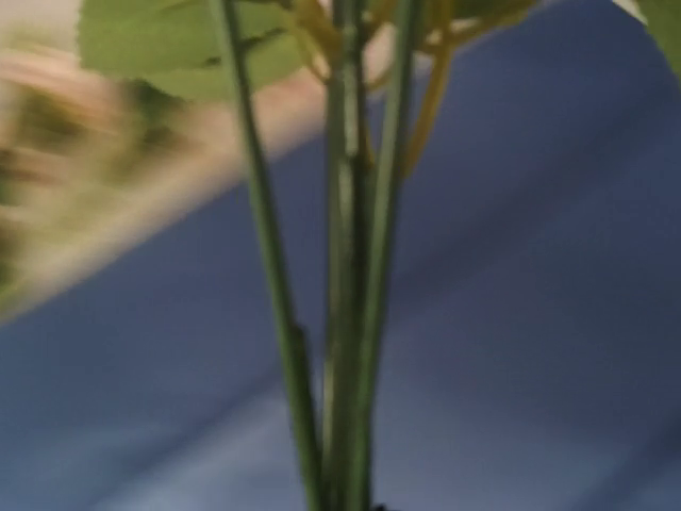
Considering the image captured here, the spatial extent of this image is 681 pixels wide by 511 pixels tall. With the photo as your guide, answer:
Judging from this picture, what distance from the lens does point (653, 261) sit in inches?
9.49

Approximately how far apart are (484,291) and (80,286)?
9.35 inches

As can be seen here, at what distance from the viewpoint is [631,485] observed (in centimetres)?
20.3

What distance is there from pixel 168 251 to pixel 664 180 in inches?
10.95

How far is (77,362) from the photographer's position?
29.3 centimetres

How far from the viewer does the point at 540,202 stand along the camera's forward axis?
26.9 centimetres

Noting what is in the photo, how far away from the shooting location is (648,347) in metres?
0.225

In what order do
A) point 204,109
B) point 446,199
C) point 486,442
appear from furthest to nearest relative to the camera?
point 204,109 → point 446,199 → point 486,442

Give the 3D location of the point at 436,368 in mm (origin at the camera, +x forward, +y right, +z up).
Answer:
(245, 47, -52)

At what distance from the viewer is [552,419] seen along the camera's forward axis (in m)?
0.223

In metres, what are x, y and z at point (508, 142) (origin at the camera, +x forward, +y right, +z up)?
(0.289, 0.096, 0.063)

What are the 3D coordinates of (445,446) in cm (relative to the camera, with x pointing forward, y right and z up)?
(22.9, 4.9, -8.4)

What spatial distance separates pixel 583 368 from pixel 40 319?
308 millimetres

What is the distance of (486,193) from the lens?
0.913 feet

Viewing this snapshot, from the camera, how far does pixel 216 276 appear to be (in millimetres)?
296

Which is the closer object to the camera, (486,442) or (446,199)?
(486,442)

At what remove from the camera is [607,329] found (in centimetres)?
23.4

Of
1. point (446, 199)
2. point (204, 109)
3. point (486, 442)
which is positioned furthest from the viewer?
point (204, 109)

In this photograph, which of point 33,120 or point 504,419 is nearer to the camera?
point 504,419

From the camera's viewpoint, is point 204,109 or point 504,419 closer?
point 504,419

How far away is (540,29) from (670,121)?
0.103m

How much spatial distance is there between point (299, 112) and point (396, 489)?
0.742 feet

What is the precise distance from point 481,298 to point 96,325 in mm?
216
